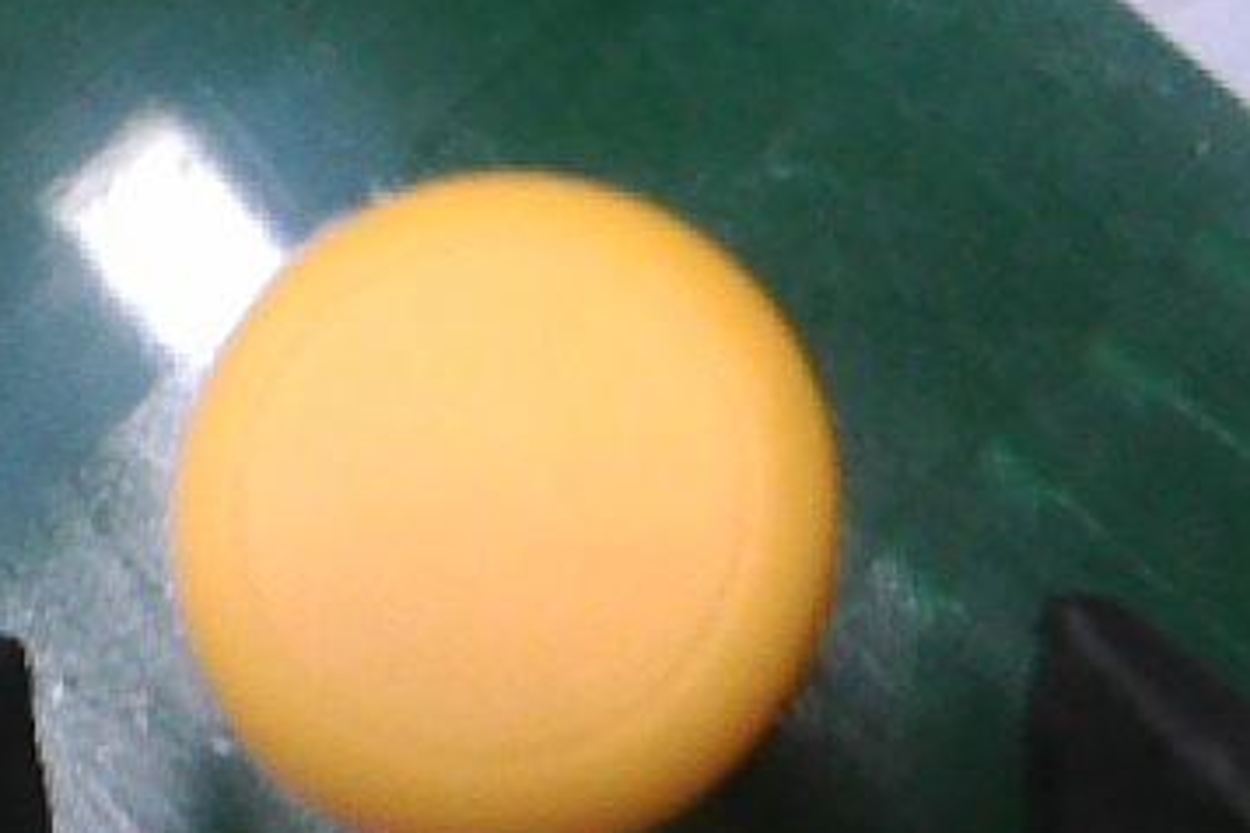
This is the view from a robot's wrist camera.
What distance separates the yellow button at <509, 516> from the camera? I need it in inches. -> Roughly 3.7 inches
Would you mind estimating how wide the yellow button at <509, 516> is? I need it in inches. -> Roughly 1.6 inches
